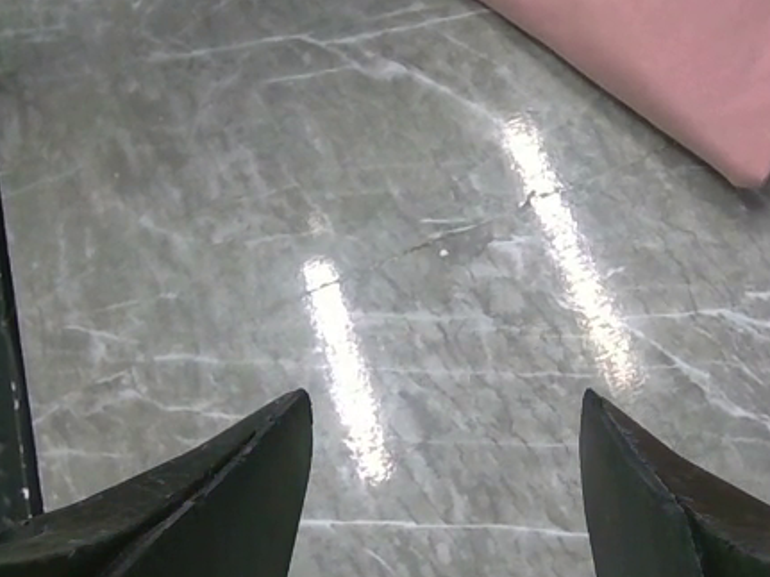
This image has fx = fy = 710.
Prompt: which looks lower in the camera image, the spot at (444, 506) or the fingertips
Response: the spot at (444, 506)

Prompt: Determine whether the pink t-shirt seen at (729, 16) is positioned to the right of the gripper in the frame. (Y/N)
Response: Y

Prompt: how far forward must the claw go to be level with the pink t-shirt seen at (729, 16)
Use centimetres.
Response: 25.4 cm

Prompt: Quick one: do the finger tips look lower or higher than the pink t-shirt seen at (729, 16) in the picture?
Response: lower

